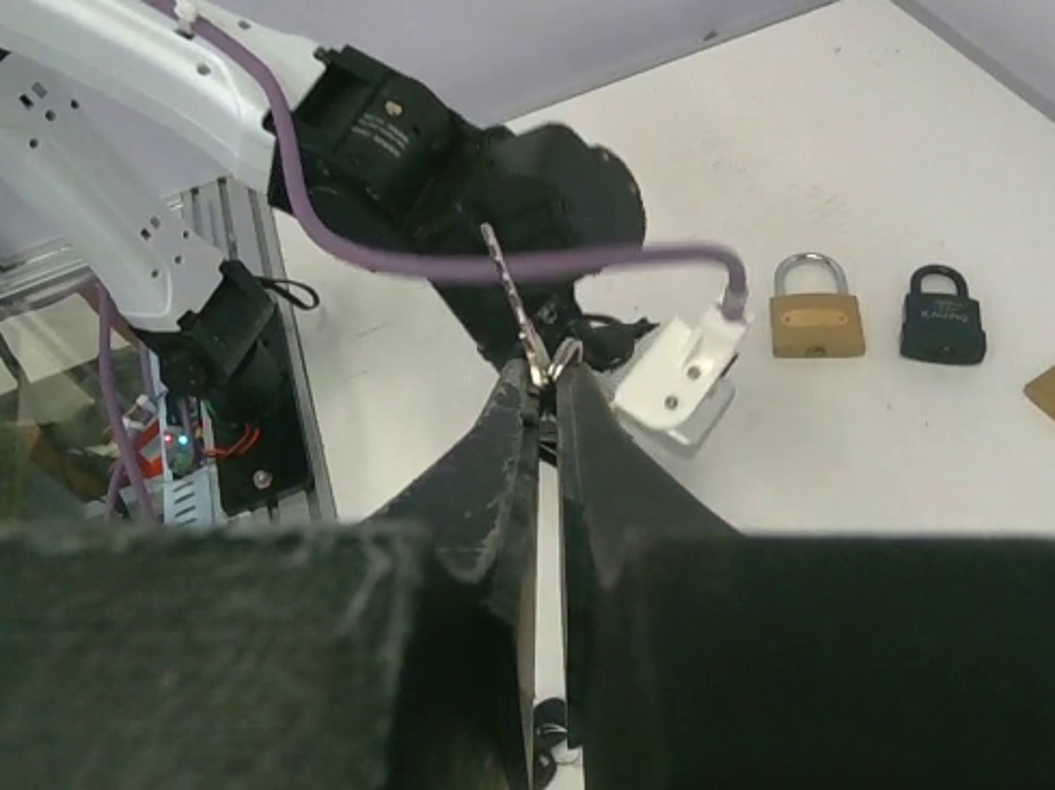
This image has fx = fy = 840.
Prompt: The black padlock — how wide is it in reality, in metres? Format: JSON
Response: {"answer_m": 0.052}

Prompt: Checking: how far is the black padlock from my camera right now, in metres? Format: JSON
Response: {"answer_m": 0.611}

